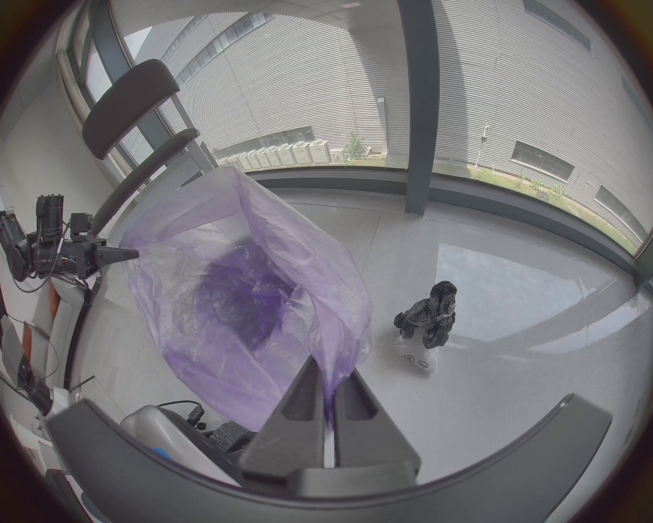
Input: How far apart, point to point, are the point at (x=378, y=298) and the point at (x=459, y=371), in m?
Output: 0.257
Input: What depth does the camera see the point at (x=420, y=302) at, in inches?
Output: 12.4
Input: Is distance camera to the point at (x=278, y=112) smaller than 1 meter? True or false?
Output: True
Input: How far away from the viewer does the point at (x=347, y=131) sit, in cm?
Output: 53.9
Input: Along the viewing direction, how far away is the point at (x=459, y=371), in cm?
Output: 28.5
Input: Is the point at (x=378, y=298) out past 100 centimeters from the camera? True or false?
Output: False
